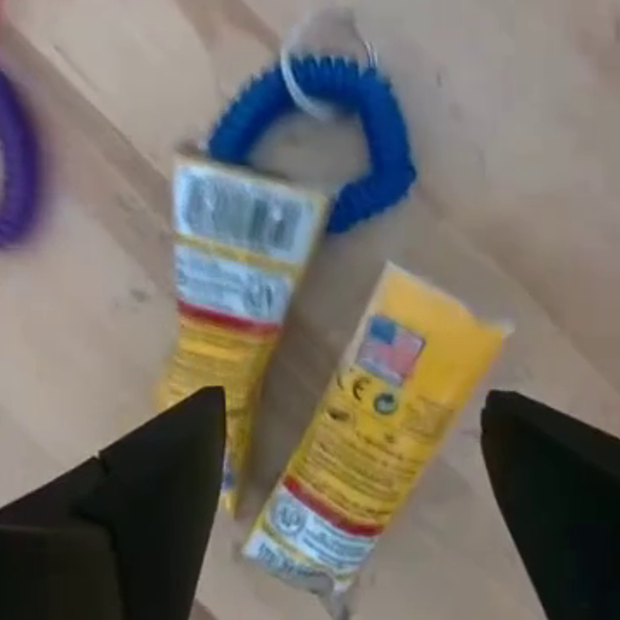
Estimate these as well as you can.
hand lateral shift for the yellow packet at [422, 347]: Right 1.9 centimetres.
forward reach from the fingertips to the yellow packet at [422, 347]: 2.4 centimetres.
